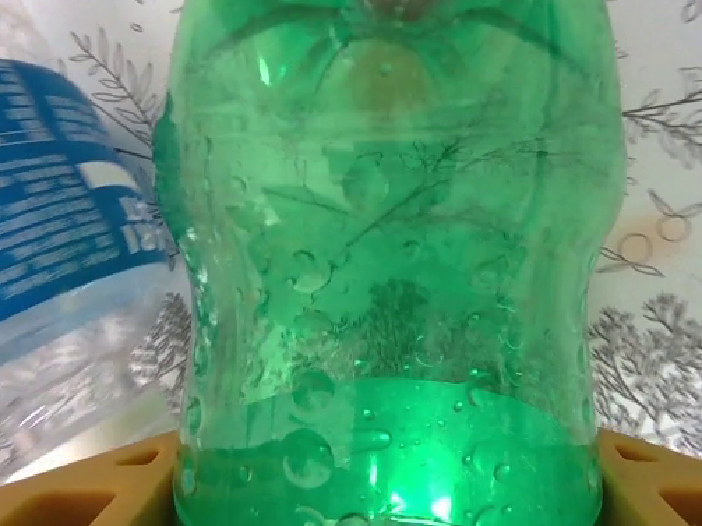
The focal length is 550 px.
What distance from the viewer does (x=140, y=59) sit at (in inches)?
5.48

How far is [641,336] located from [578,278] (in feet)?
0.07

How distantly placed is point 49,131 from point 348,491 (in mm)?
89

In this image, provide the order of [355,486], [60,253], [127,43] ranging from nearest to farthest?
[355,486], [60,253], [127,43]

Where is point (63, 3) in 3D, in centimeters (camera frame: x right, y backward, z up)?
(-7.3, -14.2, 6.6)

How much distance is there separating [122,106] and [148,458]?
95 mm

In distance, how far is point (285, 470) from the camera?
0.07 meters

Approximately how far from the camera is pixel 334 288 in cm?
7.2

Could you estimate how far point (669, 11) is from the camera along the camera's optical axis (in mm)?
111

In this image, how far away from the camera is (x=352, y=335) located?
0.07 m

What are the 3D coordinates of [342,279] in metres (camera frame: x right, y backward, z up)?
(-0.001, -0.072, -0.002)

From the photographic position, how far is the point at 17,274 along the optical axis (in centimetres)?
9.4

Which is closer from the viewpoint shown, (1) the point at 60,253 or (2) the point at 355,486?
(2) the point at 355,486

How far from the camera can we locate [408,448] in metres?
0.07

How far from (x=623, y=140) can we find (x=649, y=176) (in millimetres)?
10

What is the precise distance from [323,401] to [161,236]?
71 mm

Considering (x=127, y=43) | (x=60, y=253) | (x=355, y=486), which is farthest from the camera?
(x=127, y=43)

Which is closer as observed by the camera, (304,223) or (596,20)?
(304,223)

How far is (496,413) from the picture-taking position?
0.222 ft

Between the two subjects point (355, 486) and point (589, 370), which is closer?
point (355, 486)

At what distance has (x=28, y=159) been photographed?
0.336 ft

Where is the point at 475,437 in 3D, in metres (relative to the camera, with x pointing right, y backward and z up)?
(0.015, -0.066, -0.021)

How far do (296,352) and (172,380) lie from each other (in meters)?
0.09
